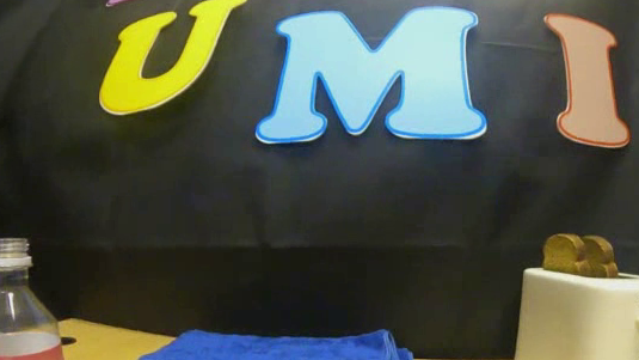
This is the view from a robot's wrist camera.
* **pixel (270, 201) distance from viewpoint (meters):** 0.59
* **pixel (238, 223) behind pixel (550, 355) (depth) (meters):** 0.27
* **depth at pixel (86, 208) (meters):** 0.66
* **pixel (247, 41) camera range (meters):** 0.67
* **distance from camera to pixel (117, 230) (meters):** 0.64
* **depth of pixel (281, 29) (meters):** 0.67
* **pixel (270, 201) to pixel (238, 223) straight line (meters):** 0.06
